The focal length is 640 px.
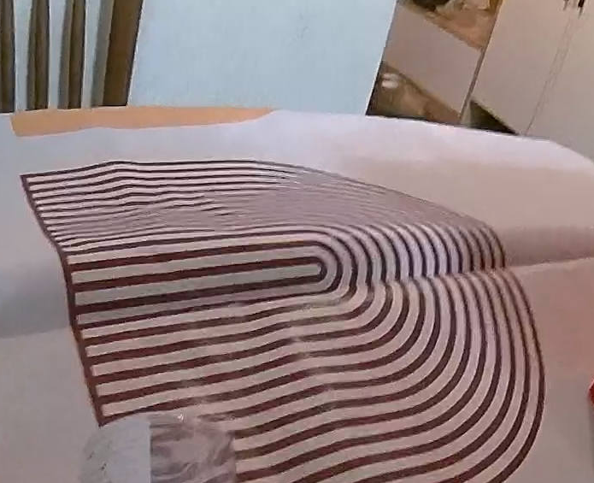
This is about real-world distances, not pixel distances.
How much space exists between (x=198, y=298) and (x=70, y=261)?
0.164 feet

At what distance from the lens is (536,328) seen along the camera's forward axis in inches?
11.65

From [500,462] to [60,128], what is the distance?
27.6cm

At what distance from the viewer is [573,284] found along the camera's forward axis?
0.341 meters

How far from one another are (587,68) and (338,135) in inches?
81.71

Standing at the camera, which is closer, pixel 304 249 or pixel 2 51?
pixel 304 249

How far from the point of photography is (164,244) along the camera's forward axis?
0.791 feet

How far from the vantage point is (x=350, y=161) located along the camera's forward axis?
1.274 feet

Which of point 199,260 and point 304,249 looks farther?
point 304,249

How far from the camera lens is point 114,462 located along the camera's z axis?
0.140 meters

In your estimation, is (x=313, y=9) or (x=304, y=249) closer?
(x=304, y=249)

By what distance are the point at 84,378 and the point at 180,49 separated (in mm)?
958

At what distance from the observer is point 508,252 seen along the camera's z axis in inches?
13.13

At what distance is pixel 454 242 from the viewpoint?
0.314 meters

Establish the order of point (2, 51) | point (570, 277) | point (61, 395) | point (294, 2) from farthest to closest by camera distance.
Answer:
point (294, 2), point (2, 51), point (570, 277), point (61, 395)

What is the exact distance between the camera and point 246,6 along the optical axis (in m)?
1.082

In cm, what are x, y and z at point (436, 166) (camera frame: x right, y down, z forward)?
(9.3, -5.2, 41.8)

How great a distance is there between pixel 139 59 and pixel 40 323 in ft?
2.997

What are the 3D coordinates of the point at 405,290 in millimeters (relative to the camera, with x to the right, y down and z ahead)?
(48, 20, 281)

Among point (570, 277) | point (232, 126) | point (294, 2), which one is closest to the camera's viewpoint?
point (570, 277)

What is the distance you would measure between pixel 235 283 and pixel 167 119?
0.165 metres

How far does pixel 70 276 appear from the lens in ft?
0.708

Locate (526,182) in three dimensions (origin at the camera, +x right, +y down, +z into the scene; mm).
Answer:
(166, -47, 441)
